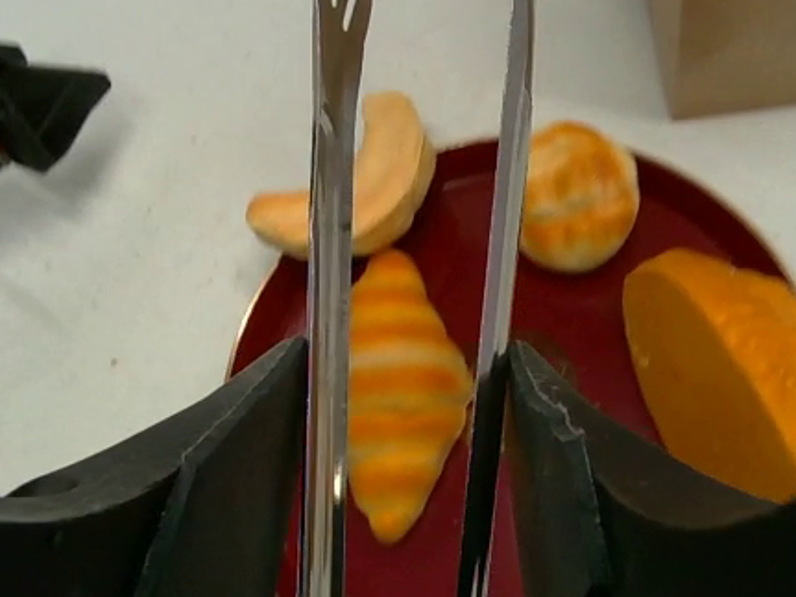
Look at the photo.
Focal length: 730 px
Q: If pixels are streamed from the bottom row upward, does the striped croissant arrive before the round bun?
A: yes
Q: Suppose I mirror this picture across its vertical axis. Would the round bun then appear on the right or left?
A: left
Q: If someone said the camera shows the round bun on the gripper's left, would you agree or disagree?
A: disagree
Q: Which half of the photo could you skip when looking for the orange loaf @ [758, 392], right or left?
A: left
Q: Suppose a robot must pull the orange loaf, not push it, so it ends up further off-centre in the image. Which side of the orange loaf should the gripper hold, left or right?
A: right
